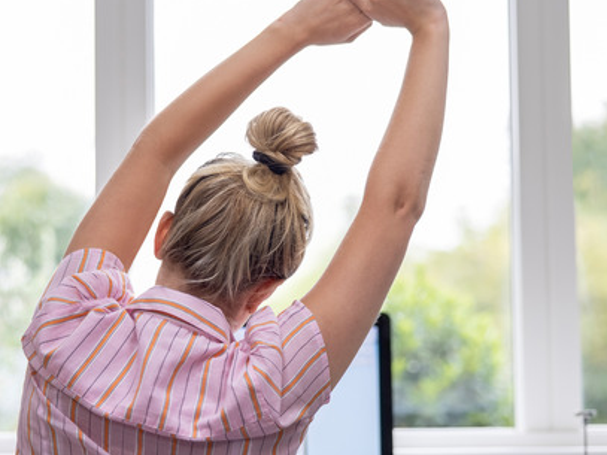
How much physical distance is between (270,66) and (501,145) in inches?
51.9

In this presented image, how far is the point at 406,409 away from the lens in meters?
2.40

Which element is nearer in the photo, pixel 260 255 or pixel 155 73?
pixel 260 255

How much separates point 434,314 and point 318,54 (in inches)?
24.2

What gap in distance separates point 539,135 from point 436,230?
29 cm

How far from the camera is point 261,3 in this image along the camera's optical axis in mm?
2515

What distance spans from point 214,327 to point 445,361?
4.75 ft

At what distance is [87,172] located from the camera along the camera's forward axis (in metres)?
2.49

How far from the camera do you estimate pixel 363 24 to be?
129 cm

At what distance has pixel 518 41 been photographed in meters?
2.43

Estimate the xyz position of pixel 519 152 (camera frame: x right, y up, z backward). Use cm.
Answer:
(45, 15, -240)

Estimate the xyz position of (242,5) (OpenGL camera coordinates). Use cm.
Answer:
(-13, 49, -252)

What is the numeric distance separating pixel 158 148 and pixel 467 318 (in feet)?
4.33

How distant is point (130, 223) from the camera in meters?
1.20

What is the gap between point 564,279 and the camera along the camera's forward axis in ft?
7.82

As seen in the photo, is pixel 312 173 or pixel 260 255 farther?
pixel 312 173

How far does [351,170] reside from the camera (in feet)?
8.06

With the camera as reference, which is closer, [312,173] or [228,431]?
[228,431]

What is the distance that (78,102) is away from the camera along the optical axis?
2505 millimetres

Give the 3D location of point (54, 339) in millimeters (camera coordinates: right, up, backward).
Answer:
(-220, -99, -1002)

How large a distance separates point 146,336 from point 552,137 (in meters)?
1.59
